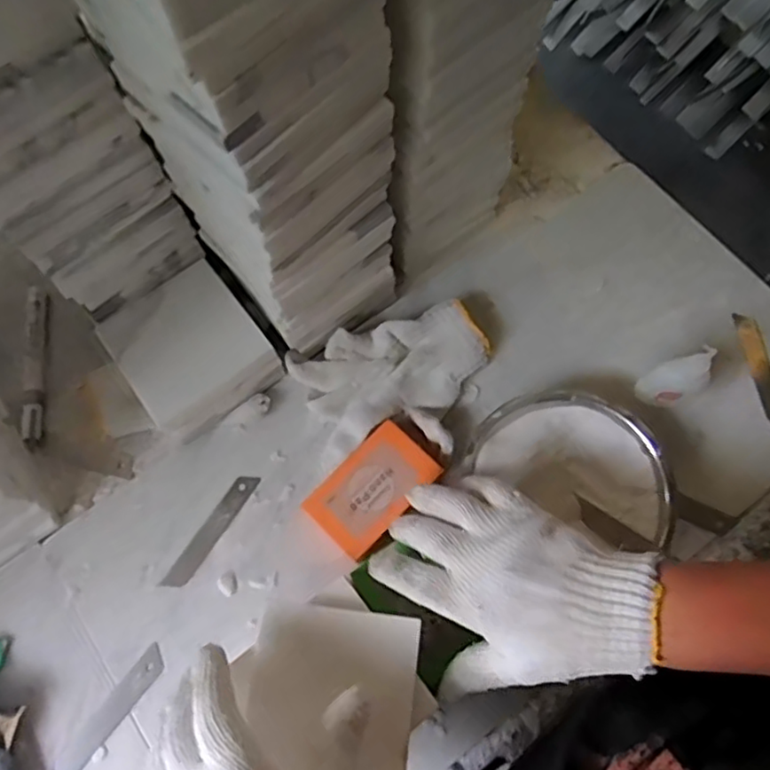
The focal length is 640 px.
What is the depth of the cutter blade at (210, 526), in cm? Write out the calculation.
Edge pixels: (251, 476), (170, 587)
Real size parallel to the image plane ≈ 10.5 cm
Apparent size = sqrt((251 - 170)^2 + (587 - 476)^2) = 137 px
Depth = focal length * real size / apparent size = 640 * 10.5 / 137 = 49.1 cm
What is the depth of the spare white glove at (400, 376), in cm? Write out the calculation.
Edge pixels: (307, 403), (490, 354)
Real size parallel to the image plane ≈ 15.3 cm
Apparent size = sqrt((490 - 307)^2 + (403 - 354)^2) = 189 px
Depth = focal length * real size / apparent size = 640 * 15.3 / 189 = 51.8 cm
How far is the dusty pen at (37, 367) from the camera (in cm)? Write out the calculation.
Edge pixels: (38, 286), (32, 449)
Real size parallel to the image plane ≈ 14.0 cm
Apparent size = sqrt((38 - 32)^2 + (449 - 286)^2) = 163 px
Depth = focal length * real size / apparent size = 640 * 14.0 / 163 = 55.0 cm
